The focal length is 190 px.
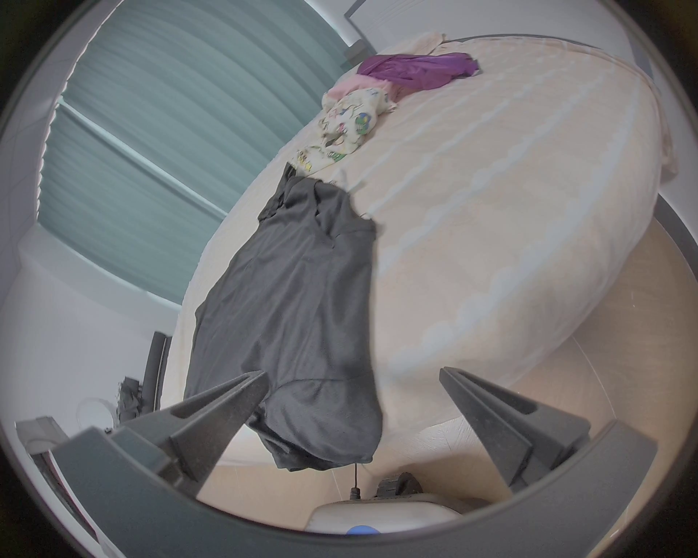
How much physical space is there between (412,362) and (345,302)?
0.07 m

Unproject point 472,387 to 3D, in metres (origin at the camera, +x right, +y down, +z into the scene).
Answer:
(0.052, 0.045, 0.063)

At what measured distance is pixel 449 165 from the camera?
0.532 ft

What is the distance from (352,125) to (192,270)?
2.37 metres

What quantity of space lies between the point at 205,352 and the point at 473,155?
57.3cm

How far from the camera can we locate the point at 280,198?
385 mm

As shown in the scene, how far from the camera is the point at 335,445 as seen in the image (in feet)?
0.40

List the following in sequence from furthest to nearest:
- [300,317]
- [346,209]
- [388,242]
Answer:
[346,209] > [300,317] > [388,242]

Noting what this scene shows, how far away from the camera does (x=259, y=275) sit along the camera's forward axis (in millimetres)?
307

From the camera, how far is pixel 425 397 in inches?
4.35

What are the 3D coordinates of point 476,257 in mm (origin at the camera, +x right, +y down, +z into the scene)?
(89, -15, 115)

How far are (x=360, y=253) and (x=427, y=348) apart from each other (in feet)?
0.33

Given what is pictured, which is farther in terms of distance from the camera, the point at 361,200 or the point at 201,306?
the point at 201,306

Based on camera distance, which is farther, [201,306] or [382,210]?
[201,306]

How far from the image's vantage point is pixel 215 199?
4.607 ft

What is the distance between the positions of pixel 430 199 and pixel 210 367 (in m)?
0.45

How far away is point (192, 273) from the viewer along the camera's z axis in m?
1.82

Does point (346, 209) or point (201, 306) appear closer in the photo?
point (346, 209)

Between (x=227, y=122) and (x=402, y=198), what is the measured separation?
171.0 cm

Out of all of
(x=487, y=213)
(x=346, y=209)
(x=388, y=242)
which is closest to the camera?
(x=487, y=213)

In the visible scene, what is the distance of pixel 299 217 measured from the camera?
11.83 inches

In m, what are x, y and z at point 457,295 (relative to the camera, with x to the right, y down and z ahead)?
(0.072, 0.011, 0.114)

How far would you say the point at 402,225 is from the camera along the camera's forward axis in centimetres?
16.8
